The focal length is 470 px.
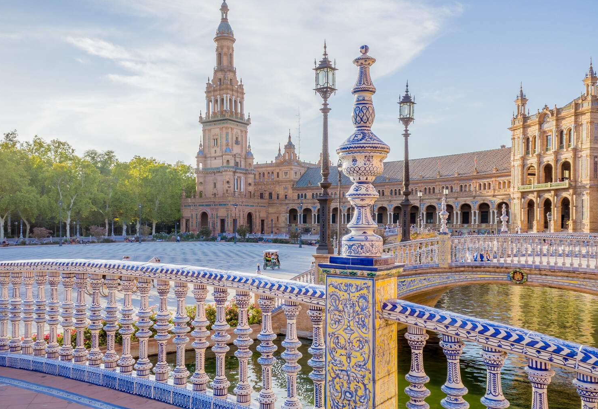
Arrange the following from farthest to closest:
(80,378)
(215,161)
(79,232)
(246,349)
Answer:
(215,161)
(79,232)
(80,378)
(246,349)

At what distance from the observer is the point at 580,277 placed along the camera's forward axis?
1138cm

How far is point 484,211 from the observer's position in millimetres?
61416

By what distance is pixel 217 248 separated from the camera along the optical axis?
154 feet

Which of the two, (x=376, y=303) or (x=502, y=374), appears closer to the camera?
(x=376, y=303)

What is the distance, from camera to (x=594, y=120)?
43.9m

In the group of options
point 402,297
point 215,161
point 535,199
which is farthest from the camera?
point 215,161

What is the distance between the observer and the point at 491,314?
18410 mm

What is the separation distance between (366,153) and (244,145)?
77.6 metres

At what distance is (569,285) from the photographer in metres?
11.7

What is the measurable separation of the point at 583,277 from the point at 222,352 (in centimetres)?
1067

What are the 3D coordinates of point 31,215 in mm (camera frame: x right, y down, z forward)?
(-29203, 1251, 52875)

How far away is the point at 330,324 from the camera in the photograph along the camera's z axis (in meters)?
3.08

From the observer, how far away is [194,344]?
4.20m

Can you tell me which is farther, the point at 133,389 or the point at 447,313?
the point at 133,389

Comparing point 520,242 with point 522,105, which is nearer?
point 520,242

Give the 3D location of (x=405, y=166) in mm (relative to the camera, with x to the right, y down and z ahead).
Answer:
(3988, -1431, 17592)

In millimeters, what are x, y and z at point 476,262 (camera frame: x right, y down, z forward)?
(5074, 1661, 13227)

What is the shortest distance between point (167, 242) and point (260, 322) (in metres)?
47.2

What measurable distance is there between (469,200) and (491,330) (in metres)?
61.2

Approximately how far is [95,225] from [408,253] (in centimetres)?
6445

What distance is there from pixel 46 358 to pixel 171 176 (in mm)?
69952

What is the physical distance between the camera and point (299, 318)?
14794 mm
